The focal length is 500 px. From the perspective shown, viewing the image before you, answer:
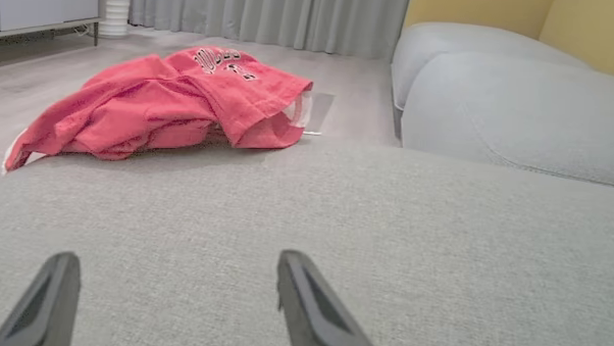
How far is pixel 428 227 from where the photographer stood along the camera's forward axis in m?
0.368

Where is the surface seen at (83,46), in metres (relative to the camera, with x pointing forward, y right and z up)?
(2.875, -1.331, 0.783)

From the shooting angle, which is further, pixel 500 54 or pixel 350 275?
pixel 500 54

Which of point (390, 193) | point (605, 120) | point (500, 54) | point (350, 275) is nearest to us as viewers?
point (350, 275)

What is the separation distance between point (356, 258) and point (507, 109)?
0.720 meters

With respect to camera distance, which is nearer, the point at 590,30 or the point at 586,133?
the point at 586,133

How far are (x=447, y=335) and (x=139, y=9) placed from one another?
4246mm

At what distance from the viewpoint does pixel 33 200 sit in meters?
0.325

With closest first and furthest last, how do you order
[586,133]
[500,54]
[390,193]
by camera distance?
1. [390,193]
2. [586,133]
3. [500,54]

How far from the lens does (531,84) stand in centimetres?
115.2

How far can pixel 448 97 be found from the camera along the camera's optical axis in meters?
1.179

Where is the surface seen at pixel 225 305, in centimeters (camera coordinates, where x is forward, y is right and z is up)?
(25.6, -4.1, -7.0)

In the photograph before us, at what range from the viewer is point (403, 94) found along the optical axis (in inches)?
76.77

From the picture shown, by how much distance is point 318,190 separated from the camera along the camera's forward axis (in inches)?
15.69

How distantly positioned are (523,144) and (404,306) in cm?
57.1

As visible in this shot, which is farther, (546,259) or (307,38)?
(307,38)

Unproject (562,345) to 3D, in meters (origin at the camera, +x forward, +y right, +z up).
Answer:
(0.276, 0.125, -0.087)

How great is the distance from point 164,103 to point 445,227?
0.236m

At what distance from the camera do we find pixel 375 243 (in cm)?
33.5

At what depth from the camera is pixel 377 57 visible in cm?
393.6

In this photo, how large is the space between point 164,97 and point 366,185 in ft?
0.594

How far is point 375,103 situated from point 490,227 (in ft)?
7.190

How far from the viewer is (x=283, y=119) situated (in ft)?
1.738
